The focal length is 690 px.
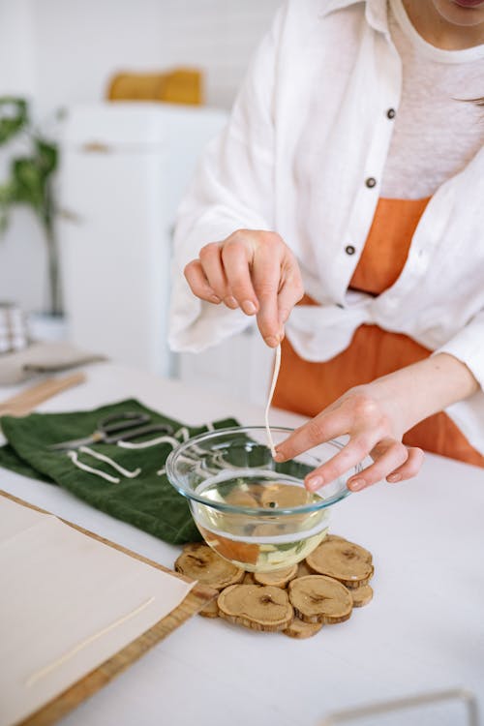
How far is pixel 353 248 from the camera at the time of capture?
3.16ft

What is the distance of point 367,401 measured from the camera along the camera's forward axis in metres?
0.70

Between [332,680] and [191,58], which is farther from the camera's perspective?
[191,58]

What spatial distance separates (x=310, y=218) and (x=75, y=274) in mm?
2039

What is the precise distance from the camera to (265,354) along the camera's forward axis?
133 cm

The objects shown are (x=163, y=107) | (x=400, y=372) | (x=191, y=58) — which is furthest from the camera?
(x=191, y=58)

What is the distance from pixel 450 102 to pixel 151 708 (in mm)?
803

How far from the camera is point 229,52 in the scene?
288cm

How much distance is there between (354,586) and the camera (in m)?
0.65

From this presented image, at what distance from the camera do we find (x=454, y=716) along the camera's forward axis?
50cm

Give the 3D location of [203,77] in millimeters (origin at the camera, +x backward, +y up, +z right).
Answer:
(-2988, 1239, -166)

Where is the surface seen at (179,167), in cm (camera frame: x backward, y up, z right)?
(-260, 74, -24)

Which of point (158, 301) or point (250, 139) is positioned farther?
point (158, 301)

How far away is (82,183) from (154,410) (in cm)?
193

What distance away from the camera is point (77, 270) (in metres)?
2.86

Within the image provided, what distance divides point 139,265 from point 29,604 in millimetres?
2152

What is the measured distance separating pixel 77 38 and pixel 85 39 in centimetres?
6

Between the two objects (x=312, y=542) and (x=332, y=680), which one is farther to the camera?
(x=312, y=542)

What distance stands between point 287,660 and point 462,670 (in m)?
0.14

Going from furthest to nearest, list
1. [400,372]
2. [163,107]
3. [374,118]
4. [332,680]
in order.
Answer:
[163,107] > [374,118] > [400,372] > [332,680]

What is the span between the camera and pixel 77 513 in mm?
775

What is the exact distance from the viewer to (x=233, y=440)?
0.77m

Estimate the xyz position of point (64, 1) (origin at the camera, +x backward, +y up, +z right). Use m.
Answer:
(-3.32, 1.75, -0.86)
